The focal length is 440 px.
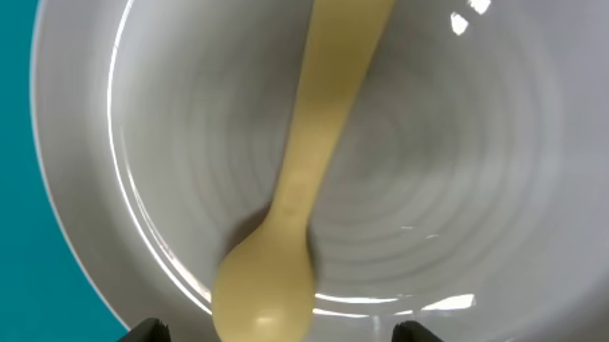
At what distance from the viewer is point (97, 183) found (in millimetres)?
137

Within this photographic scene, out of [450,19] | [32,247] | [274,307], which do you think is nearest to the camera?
[450,19]

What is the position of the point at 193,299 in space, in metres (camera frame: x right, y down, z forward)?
(-0.039, 0.045, 0.149)

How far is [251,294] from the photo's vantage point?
139mm

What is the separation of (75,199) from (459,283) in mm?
122

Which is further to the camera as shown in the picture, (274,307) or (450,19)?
(274,307)

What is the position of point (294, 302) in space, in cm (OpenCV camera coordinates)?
(-0.3, 4.2, 13.9)

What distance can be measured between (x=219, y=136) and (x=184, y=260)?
4.6 cm

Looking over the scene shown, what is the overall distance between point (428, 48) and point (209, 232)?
87 mm

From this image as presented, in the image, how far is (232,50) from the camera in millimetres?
127

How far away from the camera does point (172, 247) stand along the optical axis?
0.479 feet

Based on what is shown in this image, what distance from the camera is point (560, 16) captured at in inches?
4.35

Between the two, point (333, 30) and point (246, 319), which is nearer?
point (333, 30)

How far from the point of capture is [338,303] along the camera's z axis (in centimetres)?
14.3

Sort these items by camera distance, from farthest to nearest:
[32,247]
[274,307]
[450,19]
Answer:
1. [32,247]
2. [274,307]
3. [450,19]

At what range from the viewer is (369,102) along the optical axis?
12.4 centimetres

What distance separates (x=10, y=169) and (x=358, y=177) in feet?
0.434

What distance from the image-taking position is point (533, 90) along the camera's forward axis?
116mm

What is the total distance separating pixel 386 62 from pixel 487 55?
1.00 inches

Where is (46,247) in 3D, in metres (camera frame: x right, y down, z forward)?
(-0.104, 0.031, 0.167)

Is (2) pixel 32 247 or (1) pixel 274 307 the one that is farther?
(2) pixel 32 247

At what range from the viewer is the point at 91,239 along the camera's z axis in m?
0.136
